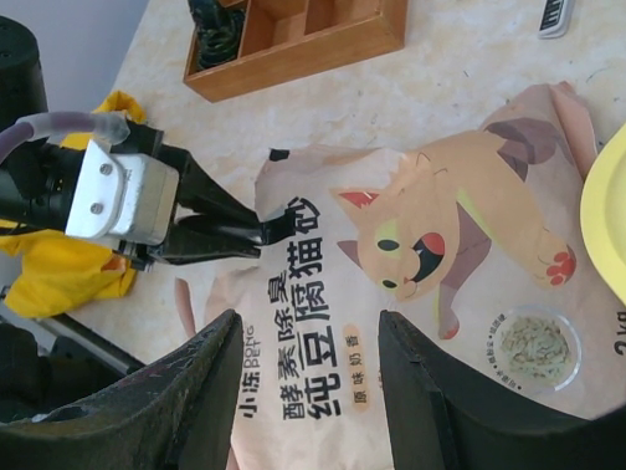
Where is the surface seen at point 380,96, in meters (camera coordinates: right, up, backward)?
(0.065, 0.132, -0.469)

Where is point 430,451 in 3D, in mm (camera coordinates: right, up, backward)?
(20, -37, -81)

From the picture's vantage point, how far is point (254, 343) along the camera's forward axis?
0.363 metres

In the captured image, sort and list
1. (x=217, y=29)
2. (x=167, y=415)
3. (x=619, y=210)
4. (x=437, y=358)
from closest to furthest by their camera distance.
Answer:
(x=167, y=415) → (x=437, y=358) → (x=619, y=210) → (x=217, y=29)

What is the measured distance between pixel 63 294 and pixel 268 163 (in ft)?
1.281

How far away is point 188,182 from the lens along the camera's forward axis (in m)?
0.312

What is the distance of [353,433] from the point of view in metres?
0.300

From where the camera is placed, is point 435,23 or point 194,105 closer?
point 435,23

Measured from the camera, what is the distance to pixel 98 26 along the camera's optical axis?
2.664 feet

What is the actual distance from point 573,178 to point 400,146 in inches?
6.57

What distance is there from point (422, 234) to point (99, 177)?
0.186m

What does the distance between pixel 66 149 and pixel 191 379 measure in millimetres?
271

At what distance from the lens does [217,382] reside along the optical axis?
106 mm

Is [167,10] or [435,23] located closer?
[435,23]

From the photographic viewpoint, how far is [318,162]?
0.353 m

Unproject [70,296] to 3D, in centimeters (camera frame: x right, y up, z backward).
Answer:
(-30.5, -7.8, -61.4)

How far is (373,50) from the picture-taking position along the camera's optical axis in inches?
18.86

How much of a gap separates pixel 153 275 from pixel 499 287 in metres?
0.419

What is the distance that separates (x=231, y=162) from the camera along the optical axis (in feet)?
1.844

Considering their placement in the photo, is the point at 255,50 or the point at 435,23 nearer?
the point at 435,23

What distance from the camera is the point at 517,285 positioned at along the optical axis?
28.7cm

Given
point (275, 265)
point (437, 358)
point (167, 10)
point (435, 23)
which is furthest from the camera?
point (167, 10)

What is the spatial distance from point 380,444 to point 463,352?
0.250 ft
